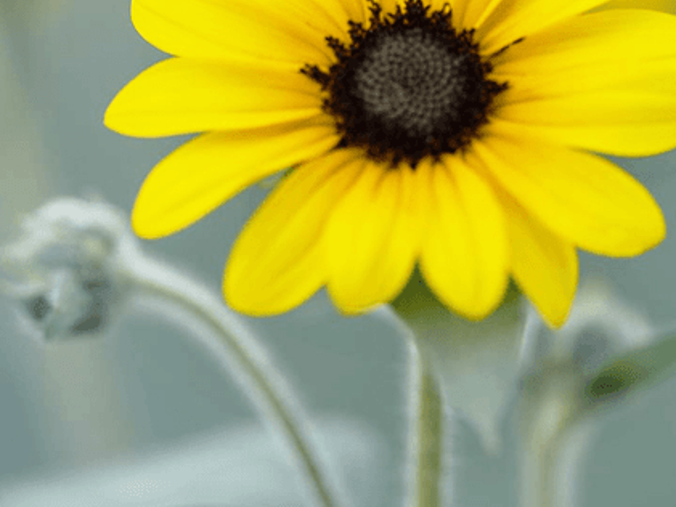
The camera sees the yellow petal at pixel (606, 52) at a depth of 21.5 cm.
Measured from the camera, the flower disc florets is 24.3 cm away.
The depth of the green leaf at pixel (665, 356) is 25.3 cm.
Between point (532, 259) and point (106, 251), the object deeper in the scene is point (106, 251).
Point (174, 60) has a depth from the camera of 22.1 cm.
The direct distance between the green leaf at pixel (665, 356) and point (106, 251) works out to 7.9 cm.
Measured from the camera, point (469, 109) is 23.4 cm away.
